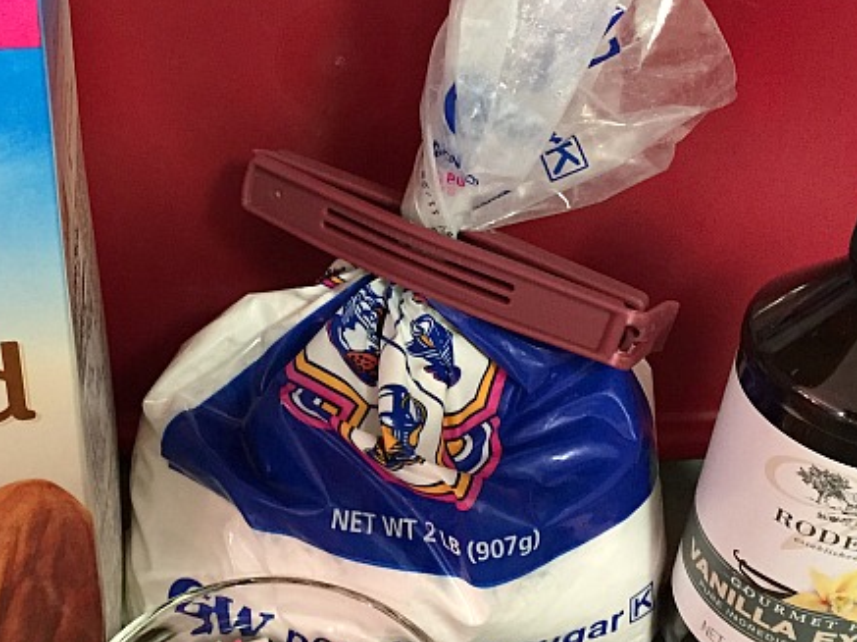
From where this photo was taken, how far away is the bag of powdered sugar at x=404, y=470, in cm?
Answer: 47.6 centimetres.
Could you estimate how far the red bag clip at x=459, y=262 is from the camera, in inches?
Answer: 17.8 inches.
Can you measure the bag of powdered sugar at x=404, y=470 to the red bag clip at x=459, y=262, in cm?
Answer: 5.4 centimetres.
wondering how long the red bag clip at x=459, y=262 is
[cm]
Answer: 10.0 centimetres.
